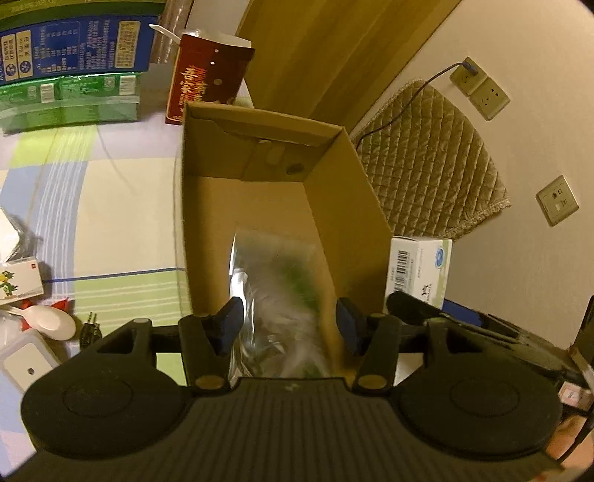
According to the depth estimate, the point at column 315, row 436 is 44 mm from the camera.
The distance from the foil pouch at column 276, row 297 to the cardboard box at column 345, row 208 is 144 mm.
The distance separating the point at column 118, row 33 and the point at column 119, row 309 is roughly 332 mm.
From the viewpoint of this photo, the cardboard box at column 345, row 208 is 354 mm away.
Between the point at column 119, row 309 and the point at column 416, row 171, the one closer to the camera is the point at column 119, row 309.
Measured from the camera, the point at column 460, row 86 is 540 mm away.
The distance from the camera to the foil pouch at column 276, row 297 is 340 mm.
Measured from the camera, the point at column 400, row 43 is 578 mm away.
